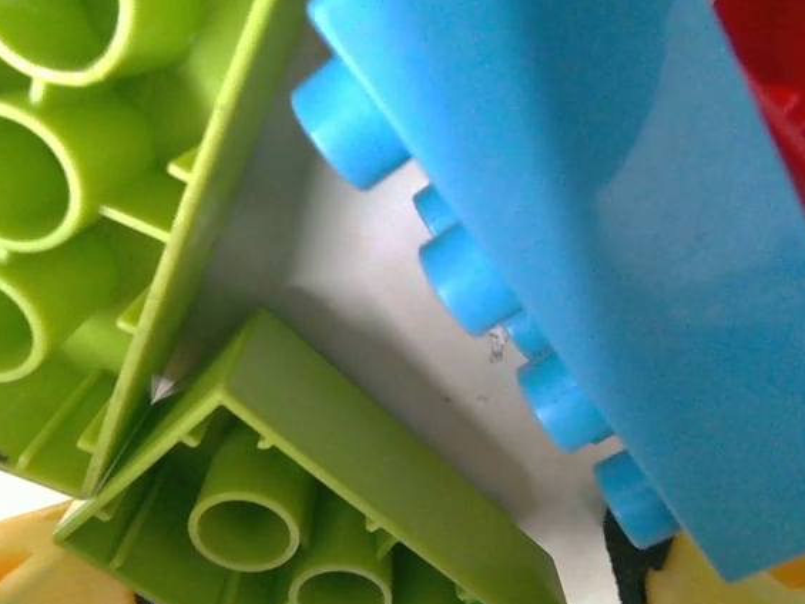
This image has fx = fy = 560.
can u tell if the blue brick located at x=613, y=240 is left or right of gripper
Easy: right.
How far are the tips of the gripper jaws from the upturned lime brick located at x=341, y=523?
Around 2.2 centimeters, I'd say.
